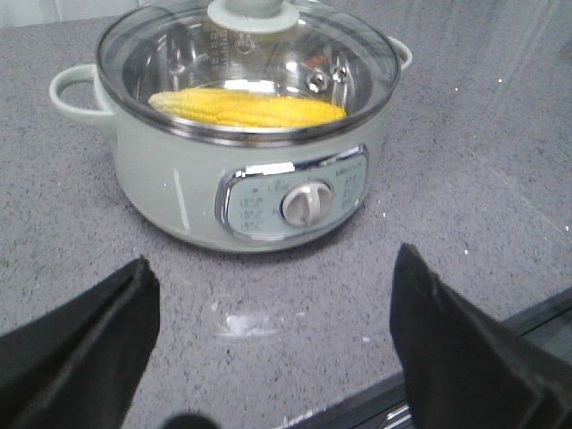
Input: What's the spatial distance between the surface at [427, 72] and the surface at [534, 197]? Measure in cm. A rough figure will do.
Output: It comes to 25 cm.
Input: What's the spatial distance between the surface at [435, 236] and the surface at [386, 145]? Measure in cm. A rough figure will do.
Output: It comes to 13 cm.
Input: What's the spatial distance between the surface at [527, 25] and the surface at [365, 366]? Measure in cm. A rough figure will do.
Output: It comes to 70 cm.
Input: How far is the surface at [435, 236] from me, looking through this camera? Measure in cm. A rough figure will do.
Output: It's about 41 cm away.
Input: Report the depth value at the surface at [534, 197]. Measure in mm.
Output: Close to 460 mm.
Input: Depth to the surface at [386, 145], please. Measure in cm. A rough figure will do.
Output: Somewhere near 50 cm.
